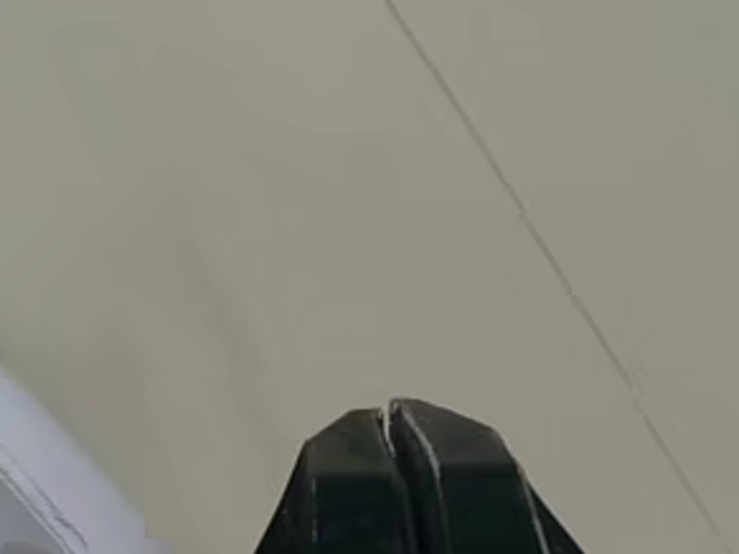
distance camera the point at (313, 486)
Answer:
7.5 cm
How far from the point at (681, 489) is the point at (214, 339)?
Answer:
14.4 cm
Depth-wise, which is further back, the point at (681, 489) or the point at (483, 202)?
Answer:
The point at (483, 202)
